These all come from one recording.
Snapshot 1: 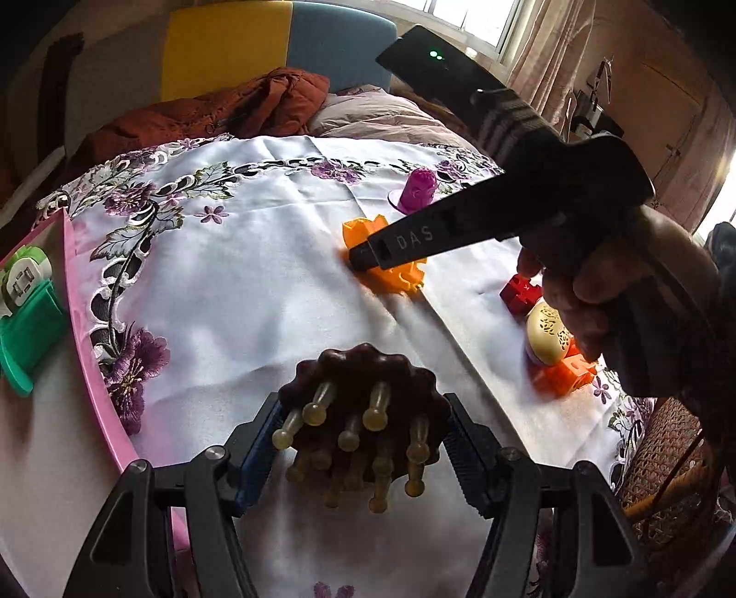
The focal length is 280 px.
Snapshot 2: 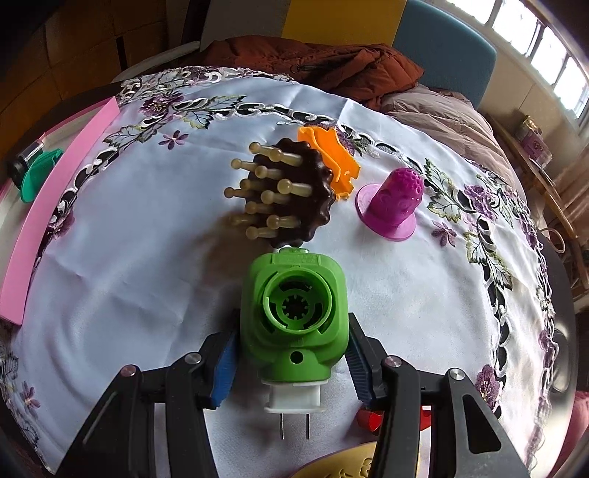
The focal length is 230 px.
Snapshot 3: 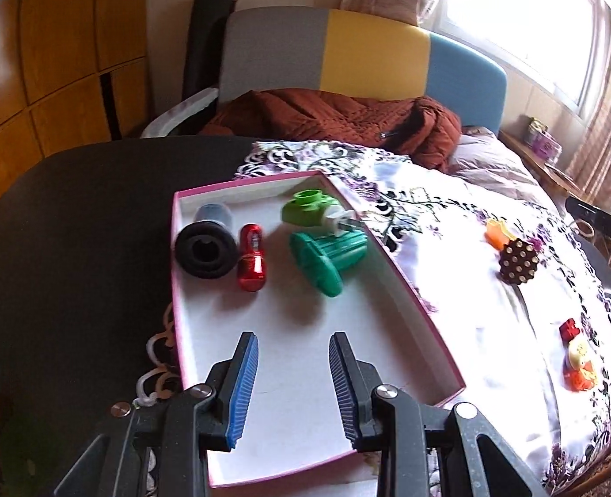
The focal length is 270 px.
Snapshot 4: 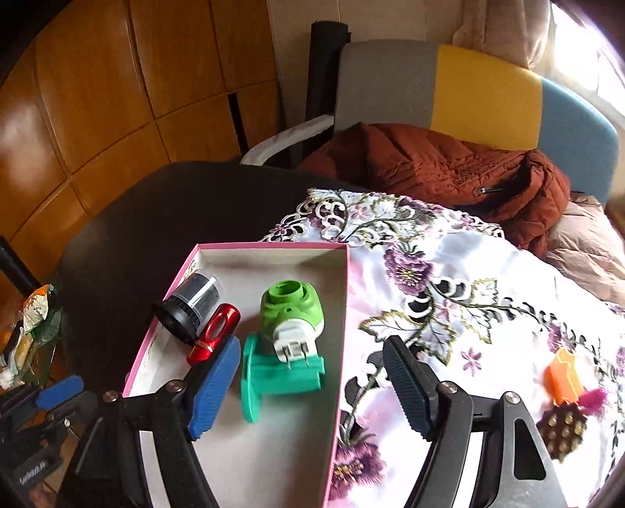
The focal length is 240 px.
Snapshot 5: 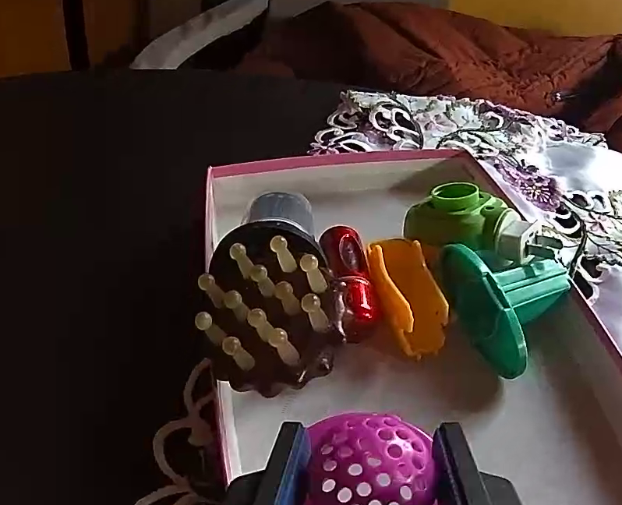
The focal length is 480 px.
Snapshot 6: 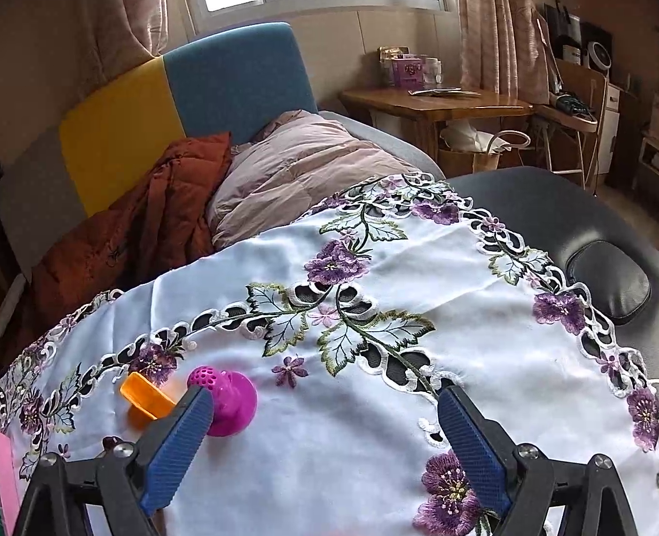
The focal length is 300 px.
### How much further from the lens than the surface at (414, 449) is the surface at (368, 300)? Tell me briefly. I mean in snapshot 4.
By about 9.5 cm.

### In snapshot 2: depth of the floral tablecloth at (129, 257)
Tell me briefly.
Estimated at 11.9 cm.

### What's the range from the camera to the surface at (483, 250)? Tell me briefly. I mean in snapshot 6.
Roughly 28.9 cm.

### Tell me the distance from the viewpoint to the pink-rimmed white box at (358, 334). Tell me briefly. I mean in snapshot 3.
It's about 21.7 cm away.

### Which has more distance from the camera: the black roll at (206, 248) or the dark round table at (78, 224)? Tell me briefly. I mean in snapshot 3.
My answer is the dark round table.

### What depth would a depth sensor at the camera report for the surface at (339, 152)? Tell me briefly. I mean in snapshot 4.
Close to 65.8 cm.

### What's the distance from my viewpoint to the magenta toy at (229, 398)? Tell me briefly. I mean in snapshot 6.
19.2 cm, roughly.

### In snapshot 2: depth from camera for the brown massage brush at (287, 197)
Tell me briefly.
That's 10.7 cm.

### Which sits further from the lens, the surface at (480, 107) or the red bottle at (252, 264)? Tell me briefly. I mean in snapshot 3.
It's the surface at (480, 107).

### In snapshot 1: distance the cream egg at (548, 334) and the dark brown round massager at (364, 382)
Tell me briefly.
They're about 15.5 cm apart.

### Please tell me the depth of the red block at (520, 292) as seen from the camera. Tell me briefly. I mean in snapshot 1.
Roughly 21.0 cm.

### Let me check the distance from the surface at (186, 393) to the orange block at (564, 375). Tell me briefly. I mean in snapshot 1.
I get 23.5 cm.

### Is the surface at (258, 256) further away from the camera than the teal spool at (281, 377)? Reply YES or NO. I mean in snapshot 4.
YES

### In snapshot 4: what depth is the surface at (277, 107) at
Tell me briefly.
The camera is 111.0 cm from the surface at (277, 107).

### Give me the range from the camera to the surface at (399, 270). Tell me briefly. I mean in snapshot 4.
25.2 cm from the camera.

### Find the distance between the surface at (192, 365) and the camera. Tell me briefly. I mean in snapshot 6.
It's roughly 23.9 cm from the lens.

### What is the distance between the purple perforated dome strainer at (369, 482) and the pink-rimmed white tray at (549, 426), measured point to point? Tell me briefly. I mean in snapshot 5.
About 15.7 cm.

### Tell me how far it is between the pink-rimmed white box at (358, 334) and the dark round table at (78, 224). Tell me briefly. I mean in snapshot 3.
38.9 cm

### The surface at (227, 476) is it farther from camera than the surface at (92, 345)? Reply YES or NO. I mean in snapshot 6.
NO

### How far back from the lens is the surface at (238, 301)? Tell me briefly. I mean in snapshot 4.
The surface at (238, 301) sits about 24.5 cm away.

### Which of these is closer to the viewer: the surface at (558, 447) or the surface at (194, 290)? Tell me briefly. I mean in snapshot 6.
The closer one is the surface at (558, 447).

